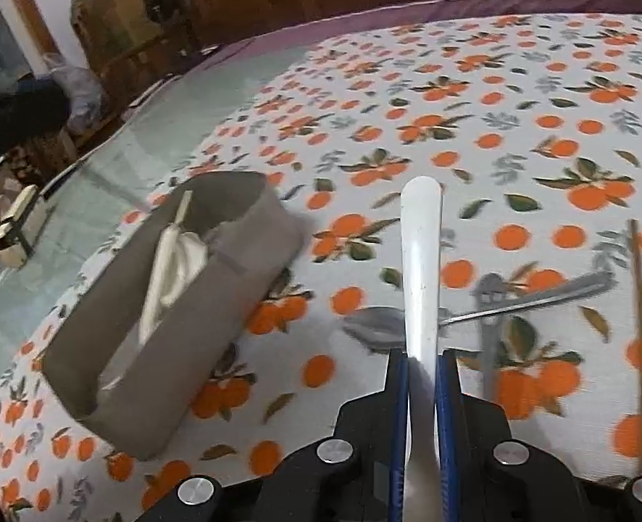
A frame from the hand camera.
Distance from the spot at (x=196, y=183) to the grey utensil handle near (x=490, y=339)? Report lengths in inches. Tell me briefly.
Roughly 10.7 inches in a straight line.
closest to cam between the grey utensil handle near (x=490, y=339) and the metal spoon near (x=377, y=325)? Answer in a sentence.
The closer one is the grey utensil handle.
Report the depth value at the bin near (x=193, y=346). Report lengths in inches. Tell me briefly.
Around 10.4 inches.
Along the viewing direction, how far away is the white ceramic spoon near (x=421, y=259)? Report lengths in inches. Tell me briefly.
5.3 inches.
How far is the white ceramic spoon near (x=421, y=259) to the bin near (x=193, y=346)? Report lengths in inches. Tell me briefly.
~7.0 inches
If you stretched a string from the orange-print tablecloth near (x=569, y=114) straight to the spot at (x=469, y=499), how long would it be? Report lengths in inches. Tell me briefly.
About 13.2 inches apart.
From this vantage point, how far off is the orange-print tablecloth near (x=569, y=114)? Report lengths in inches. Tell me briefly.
Close to 12.0 inches.
